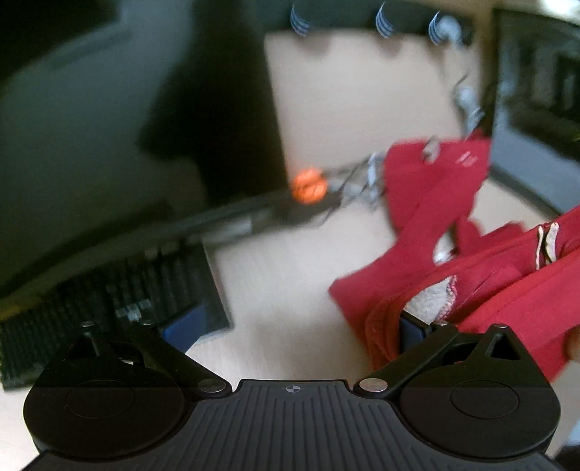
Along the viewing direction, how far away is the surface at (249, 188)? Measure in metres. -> 0.317 m
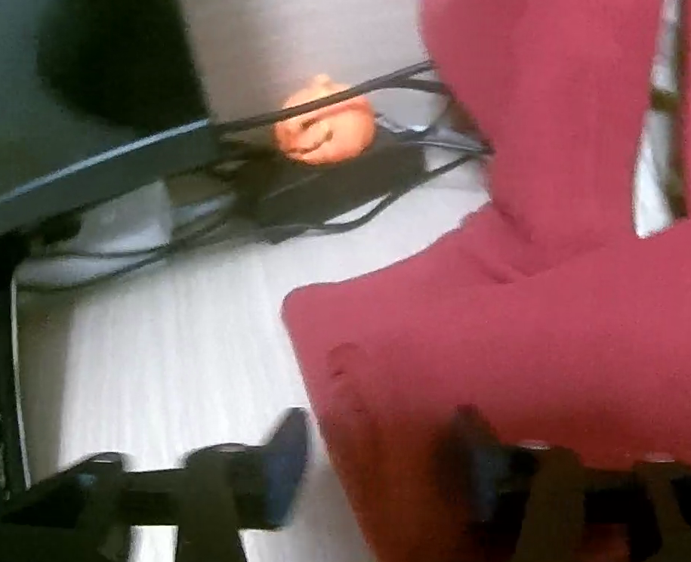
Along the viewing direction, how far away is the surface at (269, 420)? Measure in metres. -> 0.228 m
